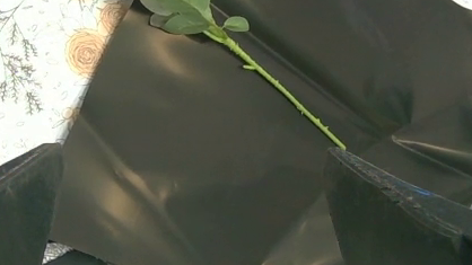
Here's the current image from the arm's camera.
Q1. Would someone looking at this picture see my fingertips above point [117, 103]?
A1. no

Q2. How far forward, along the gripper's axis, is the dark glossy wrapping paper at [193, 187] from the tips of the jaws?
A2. approx. 11.4 cm

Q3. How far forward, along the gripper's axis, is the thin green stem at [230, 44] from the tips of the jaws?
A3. approx. 23.5 cm

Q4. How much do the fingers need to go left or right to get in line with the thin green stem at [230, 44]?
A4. 3.4 cm to the right

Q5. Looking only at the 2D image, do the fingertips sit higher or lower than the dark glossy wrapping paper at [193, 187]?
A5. higher

